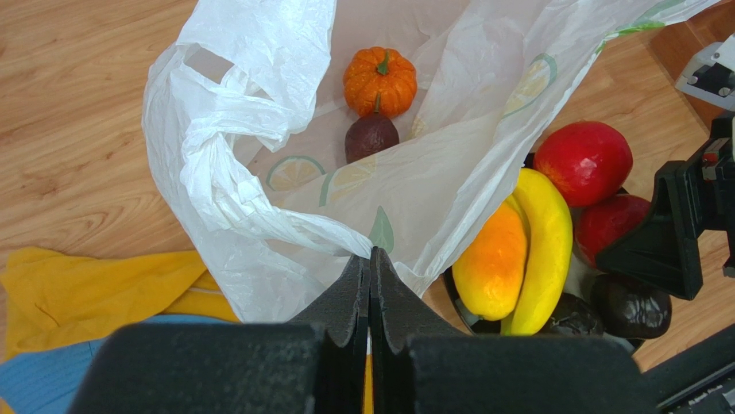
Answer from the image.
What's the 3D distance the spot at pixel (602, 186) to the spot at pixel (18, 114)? approx 0.618 m
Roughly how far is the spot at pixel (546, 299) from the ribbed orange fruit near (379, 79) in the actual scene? Looks like 0.262 m.
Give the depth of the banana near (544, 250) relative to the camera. Close to 0.318 m.
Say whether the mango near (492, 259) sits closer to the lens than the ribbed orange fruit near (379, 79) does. yes
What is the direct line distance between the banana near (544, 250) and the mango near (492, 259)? ~0.044 m
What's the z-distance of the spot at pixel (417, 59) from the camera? Around 0.434 m.
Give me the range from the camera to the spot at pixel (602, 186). The spot at pixel (602, 186) sits about 0.326 m away.
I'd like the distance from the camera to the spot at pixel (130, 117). The spot at pixel (130, 117) sits about 0.422 m away.
